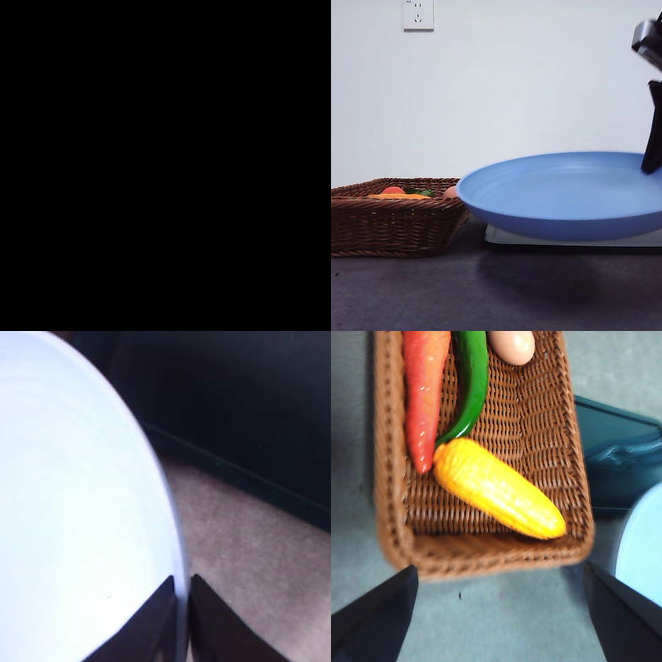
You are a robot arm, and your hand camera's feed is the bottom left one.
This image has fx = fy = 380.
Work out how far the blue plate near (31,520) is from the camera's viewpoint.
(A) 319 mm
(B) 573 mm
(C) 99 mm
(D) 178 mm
(D) 178 mm

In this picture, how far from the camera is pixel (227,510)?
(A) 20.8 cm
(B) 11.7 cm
(A) 20.8 cm

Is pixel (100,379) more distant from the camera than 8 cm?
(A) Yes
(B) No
(A) Yes

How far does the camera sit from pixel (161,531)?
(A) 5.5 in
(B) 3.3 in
(A) 5.5 in

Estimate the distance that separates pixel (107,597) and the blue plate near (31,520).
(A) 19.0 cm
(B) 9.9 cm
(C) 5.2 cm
(C) 5.2 cm

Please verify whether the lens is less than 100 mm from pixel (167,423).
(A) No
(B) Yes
(A) No

